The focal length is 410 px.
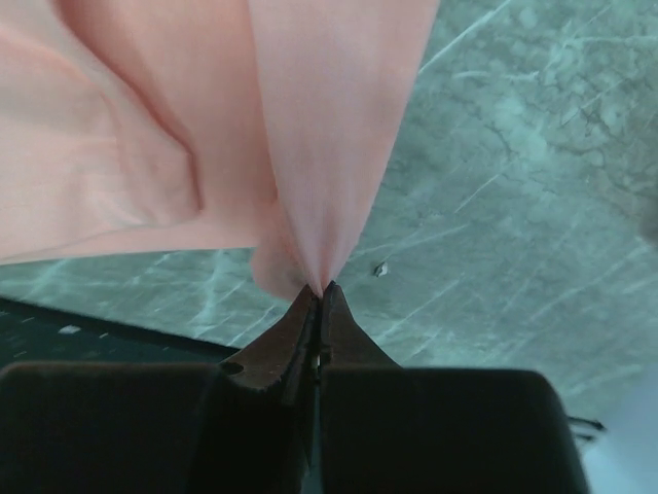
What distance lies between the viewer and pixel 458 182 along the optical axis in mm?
206

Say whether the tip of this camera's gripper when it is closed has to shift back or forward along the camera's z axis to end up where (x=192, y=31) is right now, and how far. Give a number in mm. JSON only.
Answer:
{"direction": "back", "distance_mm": 19}

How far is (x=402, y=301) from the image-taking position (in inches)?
9.42

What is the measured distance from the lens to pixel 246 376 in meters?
0.070

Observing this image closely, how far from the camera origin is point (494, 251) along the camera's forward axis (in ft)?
0.803

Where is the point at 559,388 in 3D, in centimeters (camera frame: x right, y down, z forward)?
(21.6, 13.9, 38.8)

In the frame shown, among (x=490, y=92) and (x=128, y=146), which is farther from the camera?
(x=490, y=92)

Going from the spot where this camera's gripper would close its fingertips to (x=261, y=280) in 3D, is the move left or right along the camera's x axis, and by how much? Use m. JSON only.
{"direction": "left", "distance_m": 0.031}

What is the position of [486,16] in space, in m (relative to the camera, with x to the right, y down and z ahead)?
(0.061, -0.093, 0.164)

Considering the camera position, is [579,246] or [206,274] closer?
[206,274]

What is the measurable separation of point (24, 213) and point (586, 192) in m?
0.284

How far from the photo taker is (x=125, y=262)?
16.7cm

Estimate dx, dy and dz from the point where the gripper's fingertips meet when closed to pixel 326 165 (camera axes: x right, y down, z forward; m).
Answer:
(0.001, -0.052, 0.019)

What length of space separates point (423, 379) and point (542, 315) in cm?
31.2

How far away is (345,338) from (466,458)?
0.213 feet

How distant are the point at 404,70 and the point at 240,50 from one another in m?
0.066

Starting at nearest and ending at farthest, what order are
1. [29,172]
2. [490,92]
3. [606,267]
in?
[29,172], [490,92], [606,267]

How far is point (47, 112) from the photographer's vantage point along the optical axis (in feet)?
0.428

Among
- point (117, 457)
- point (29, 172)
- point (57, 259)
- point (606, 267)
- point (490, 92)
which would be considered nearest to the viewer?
point (117, 457)

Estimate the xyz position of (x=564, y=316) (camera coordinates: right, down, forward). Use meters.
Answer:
(0.180, 0.056, 0.317)

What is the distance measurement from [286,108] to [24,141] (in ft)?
0.291

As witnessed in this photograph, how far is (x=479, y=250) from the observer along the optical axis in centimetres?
24.0

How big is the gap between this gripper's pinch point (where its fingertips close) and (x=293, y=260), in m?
0.046

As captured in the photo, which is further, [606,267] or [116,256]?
[606,267]

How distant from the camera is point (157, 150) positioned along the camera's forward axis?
0.146 metres

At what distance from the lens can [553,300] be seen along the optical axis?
0.297 metres
